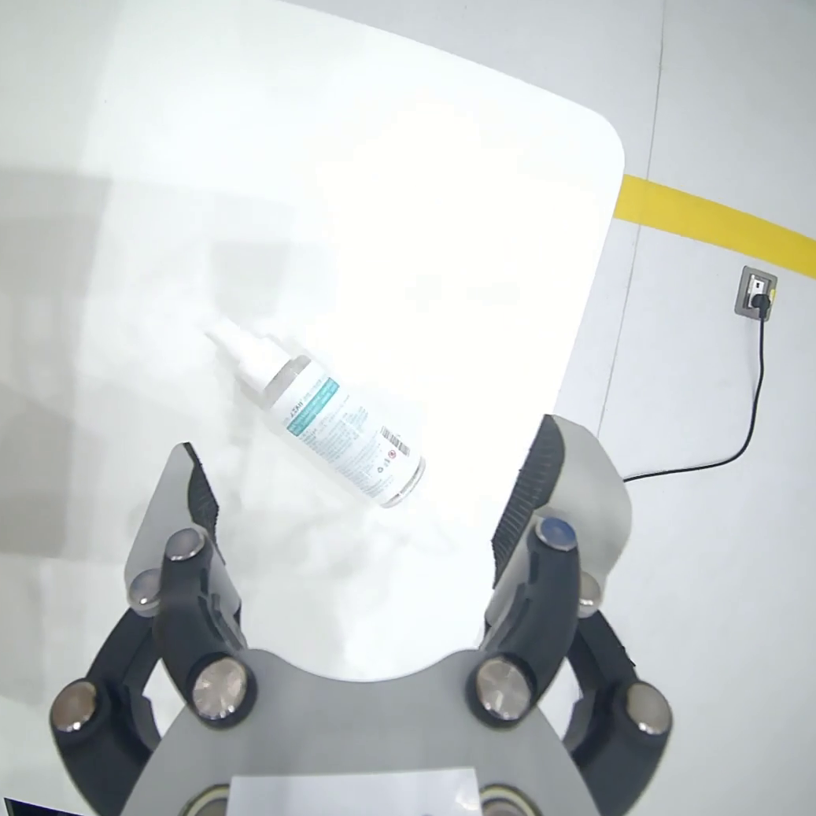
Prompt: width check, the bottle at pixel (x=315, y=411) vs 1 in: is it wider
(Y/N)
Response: Y

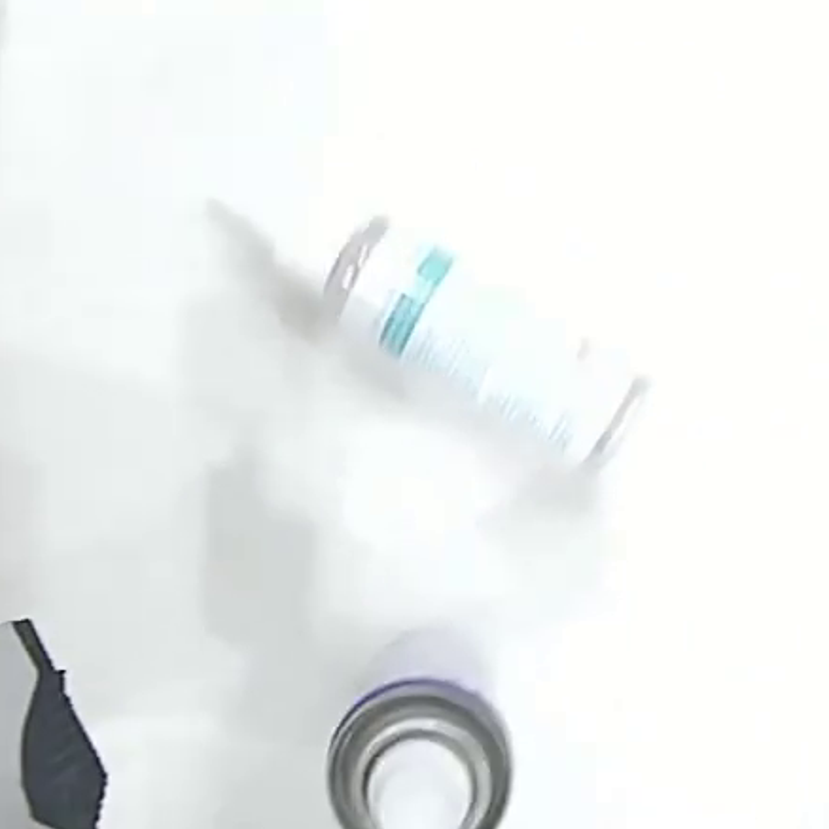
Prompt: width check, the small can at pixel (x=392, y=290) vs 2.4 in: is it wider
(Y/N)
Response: N

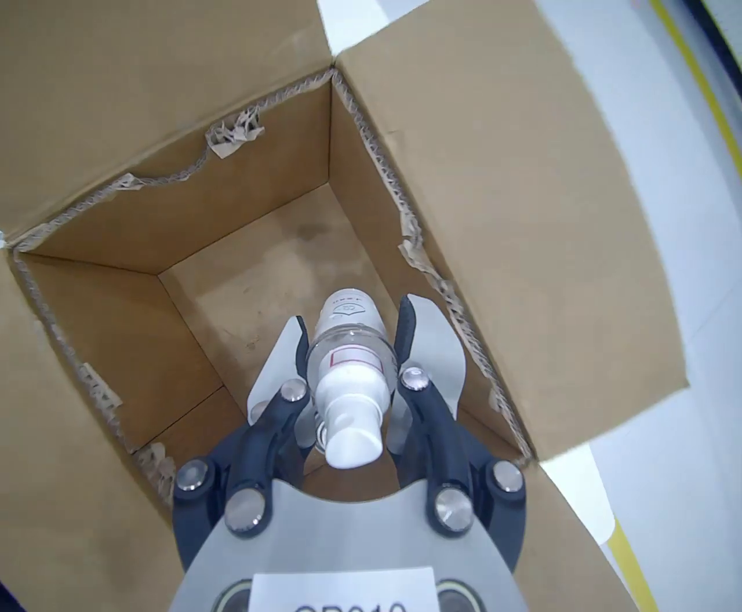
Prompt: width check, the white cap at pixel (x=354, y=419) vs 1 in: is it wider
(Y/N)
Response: N

